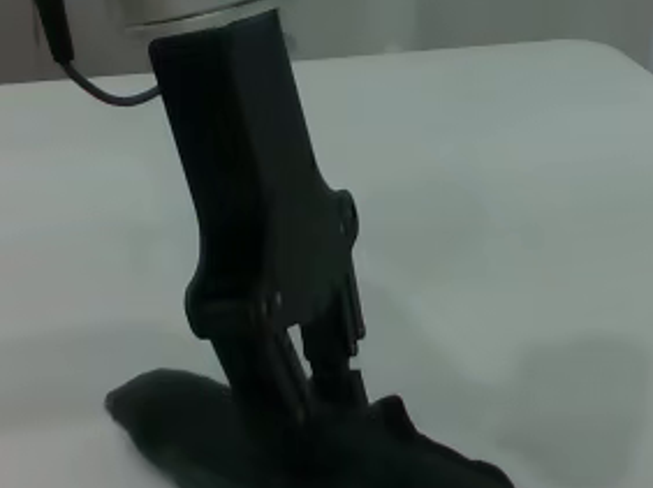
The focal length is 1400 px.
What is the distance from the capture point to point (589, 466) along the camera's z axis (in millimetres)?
483

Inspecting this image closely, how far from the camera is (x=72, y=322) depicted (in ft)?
1.838

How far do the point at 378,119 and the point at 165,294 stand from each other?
207mm

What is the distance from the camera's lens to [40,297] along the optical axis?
0.578 meters

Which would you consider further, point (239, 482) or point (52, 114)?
point (52, 114)

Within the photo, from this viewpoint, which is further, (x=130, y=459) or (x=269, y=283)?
(x=130, y=459)

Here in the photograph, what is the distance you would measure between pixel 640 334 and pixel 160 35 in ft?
0.877

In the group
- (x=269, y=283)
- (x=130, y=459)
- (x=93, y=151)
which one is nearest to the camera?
(x=269, y=283)

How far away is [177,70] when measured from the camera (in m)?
0.387

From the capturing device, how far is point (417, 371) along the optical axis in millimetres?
534

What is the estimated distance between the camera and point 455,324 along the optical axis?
0.563 m

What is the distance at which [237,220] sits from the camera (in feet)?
1.329

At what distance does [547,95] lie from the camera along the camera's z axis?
78.0 cm

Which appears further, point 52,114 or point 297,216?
point 52,114

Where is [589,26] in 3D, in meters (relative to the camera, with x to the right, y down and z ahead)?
(0.229, -0.190, 1.212)

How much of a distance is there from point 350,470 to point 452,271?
0.581 ft

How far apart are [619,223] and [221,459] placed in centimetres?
27.4

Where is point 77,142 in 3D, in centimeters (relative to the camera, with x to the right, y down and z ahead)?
(-12.3, -5.0, 70.9)

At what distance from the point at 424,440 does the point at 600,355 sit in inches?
4.36

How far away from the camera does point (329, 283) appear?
437 mm

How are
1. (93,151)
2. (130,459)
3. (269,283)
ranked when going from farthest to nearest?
(93,151) → (130,459) → (269,283)

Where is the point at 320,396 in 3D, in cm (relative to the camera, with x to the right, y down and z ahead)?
(-0.2, 5.1, 47.1)

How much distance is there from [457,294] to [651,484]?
0.456 feet
